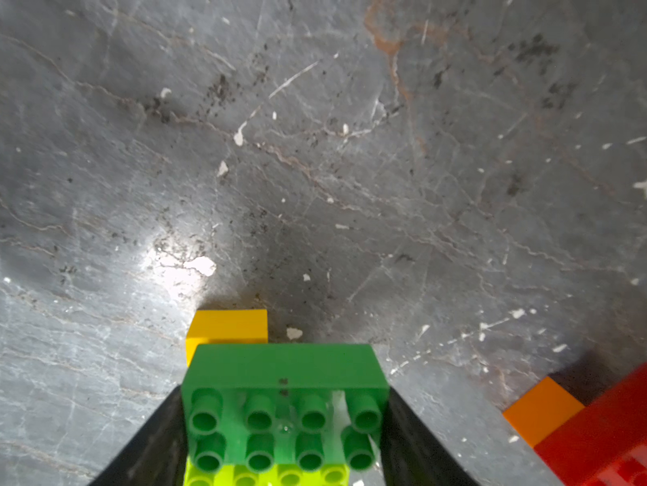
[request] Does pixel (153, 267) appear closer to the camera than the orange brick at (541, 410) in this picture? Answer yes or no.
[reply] Yes
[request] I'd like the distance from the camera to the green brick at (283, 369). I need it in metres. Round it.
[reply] About 0.09 m
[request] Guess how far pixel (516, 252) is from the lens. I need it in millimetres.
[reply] About 139 mm
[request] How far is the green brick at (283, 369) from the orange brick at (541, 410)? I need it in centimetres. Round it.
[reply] About 15 cm
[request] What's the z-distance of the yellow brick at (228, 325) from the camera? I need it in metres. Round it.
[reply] About 0.11 m
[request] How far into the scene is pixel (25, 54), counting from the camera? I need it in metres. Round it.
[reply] About 0.08 m
